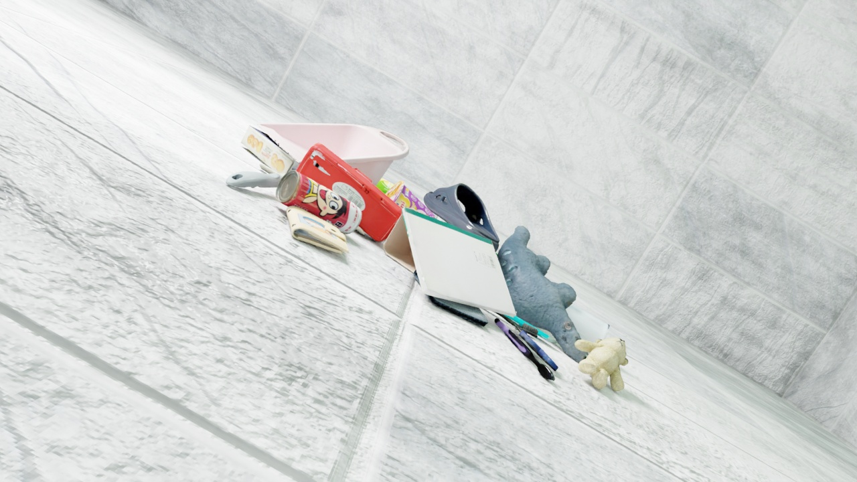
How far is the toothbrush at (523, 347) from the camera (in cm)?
90.7
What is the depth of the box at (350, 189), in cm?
109.1
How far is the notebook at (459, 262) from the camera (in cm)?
96.1
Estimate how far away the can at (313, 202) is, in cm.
94.9
